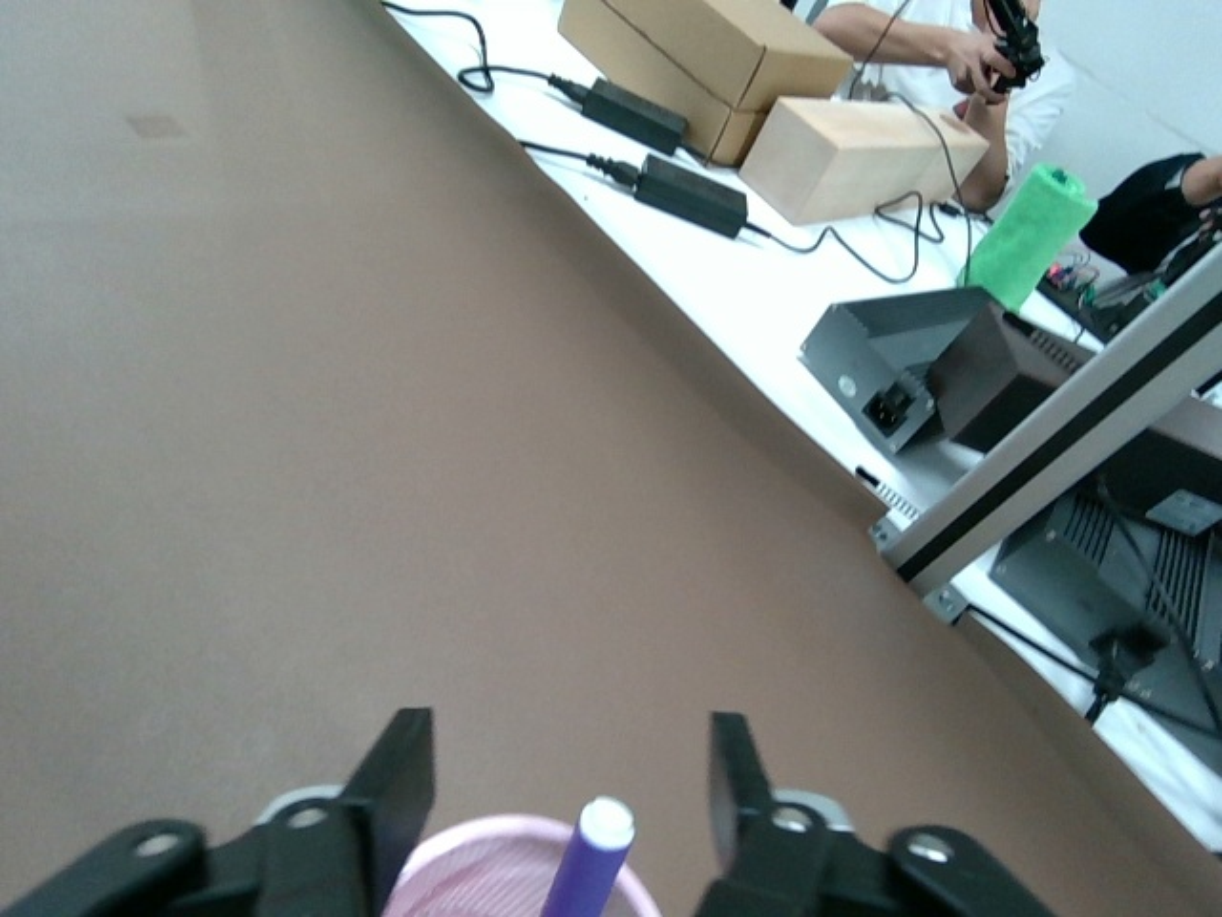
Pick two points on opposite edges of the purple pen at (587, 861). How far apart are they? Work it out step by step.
Actual span ≈ 1.2 cm
Opposite edges: (566, 853), (618, 873)
Apparent span = √((618 − 566)² + (873 − 853)²) = 56 px
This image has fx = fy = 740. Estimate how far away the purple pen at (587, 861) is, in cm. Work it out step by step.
Depth = focal length × actual span ÷ apparent span = 740 × 1.2 ÷ 56 = 15.9 cm
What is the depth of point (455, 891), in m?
0.211
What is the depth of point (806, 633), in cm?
40.8
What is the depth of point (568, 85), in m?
0.750
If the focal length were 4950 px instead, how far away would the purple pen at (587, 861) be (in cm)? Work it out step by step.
Depth = focal length × actual span ÷ apparent span = 4950 × 1.2 ÷ 56 = 106.1 cm
